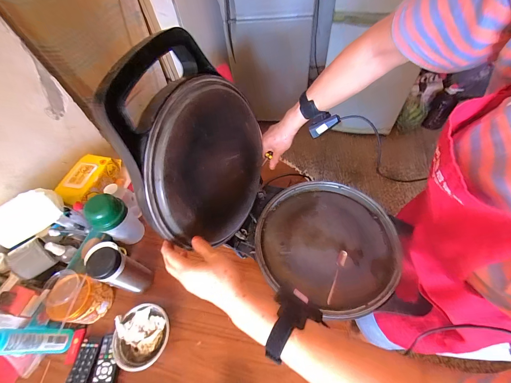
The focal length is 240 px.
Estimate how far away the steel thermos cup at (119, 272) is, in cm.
55.5
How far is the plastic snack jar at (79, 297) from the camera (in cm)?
57.0
